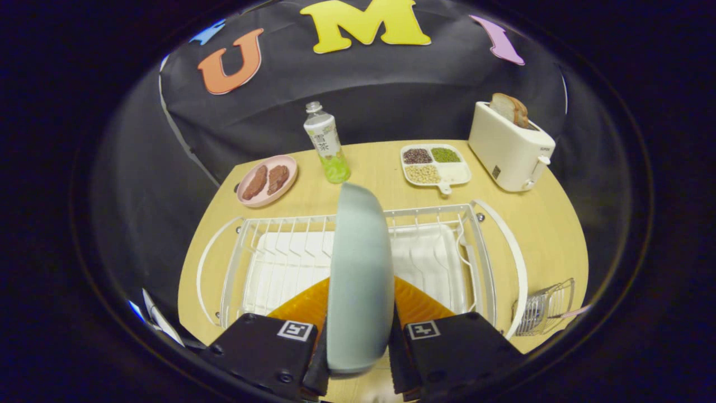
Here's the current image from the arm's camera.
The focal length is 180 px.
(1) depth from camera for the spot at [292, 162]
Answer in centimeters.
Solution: Around 50.0 centimeters
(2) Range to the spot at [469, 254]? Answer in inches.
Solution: Around 9.9 inches
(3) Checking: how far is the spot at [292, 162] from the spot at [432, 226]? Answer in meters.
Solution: Around 0.432 meters
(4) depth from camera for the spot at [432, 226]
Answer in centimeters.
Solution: Around 31.8 centimeters
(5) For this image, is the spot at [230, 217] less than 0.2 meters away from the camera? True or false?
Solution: False
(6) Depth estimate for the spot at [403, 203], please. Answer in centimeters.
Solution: Around 37.4 centimeters
